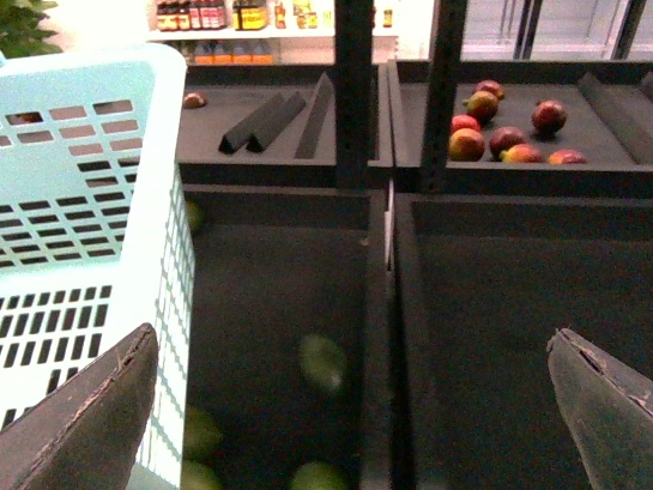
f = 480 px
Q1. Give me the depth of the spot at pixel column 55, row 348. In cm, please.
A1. 37.4 cm.

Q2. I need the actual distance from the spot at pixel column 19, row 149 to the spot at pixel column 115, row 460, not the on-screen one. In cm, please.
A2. Roughly 32.4 cm in a straight line.

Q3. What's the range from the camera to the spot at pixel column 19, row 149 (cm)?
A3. That's 32.9 cm.

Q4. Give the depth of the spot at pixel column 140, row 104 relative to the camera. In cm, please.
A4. The depth is 31.3 cm.

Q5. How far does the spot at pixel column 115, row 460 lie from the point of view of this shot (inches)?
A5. Around 3.2 in.

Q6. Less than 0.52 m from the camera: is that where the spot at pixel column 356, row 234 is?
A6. No.

